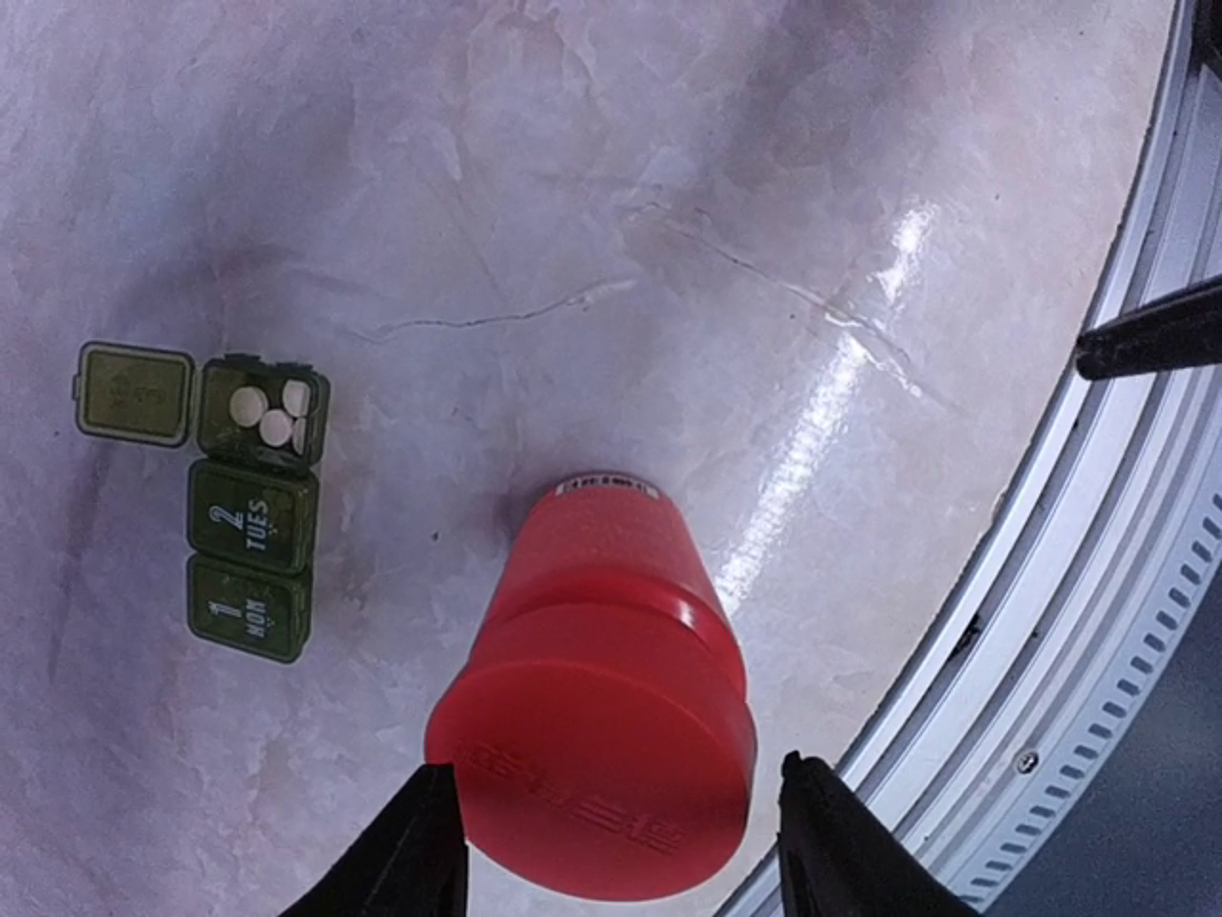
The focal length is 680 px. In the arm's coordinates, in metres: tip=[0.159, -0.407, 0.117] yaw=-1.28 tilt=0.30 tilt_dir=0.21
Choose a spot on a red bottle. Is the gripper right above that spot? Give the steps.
Red bottle: at (596, 730)
Where the gripper would land: (621, 793)
Gap right in the image ≈ -0.004 m
Gap up in the image ≈ 0.016 m
Image right, in the arm's axes = (cos(yaw), sin(yaw)) = (cos(-1.28), sin(-1.28)) = (0.287, -0.958)
Image up, in the arm's axes = (-sin(yaw), cos(yaw)) = (0.958, 0.287)
Move = gap right × image right + gap up × image up = -0.004 × (0.287, -0.958) + 0.016 × (0.958, 0.287) = (0.014, 0.008) m
Goal = tip + move = (0.159, -0.407) + (0.014, 0.008) = (0.173, -0.399) m
Length of the move = √(0.014² + 0.008²) = 0.016 m
Lined up (within 0.02 m)? 0.016 < 0.02, so yes
